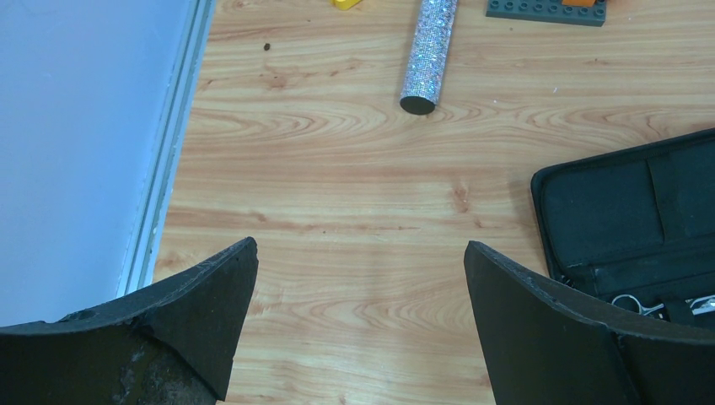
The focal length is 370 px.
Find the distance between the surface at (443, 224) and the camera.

0.362 m.

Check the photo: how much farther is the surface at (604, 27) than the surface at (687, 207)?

0.089 m.

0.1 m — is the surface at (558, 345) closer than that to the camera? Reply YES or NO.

YES.

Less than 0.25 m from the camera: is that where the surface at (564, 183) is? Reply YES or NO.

NO.

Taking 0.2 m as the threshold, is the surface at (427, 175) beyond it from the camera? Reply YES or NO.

YES.

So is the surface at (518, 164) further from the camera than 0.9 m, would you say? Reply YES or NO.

NO.

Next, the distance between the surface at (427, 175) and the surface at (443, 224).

0.054 m.

